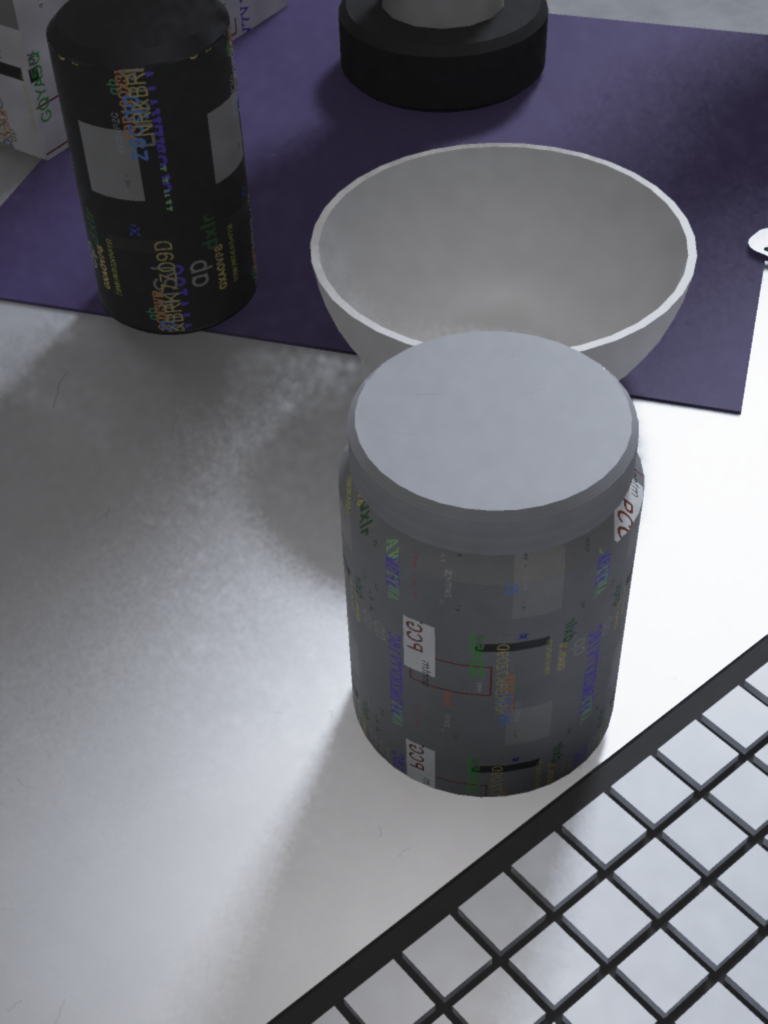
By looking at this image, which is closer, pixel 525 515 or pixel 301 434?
pixel 525 515

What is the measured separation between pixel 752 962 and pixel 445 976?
0.077 metres

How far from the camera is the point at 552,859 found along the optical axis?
37.0 cm

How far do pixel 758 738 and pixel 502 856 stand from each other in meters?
0.083

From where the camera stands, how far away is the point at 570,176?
0.554m

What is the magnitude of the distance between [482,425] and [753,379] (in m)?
0.226

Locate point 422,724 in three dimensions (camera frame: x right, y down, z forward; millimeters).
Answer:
(11, 58, 382)

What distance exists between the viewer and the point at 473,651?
1.160 ft

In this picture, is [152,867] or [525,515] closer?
[525,515]

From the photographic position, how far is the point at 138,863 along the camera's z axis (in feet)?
1.287

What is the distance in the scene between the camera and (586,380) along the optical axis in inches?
14.12

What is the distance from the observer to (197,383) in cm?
54.5

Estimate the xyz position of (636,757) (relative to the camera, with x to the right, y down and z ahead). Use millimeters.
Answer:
(72, 70, 396)

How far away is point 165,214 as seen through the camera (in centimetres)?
52.2

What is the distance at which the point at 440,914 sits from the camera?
363 mm

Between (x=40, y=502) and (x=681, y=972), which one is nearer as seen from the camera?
(x=681, y=972)

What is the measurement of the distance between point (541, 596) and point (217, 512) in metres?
0.182
